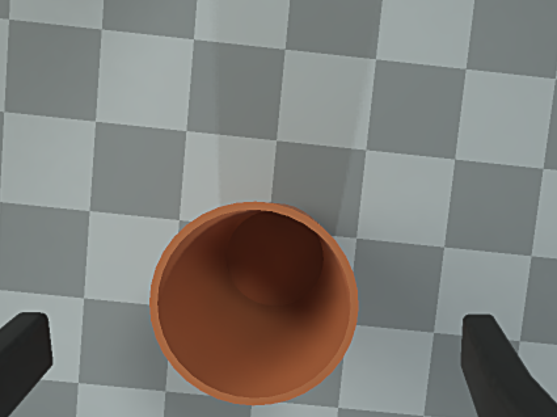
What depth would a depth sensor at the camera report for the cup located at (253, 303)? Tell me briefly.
35.5 centimeters from the camera.
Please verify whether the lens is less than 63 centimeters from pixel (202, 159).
Yep.
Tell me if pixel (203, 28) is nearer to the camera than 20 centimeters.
Nope.
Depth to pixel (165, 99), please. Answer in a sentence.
It's 35.3 centimeters away.
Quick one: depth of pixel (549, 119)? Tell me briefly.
Roughly 33.8 centimeters from the viewpoint.
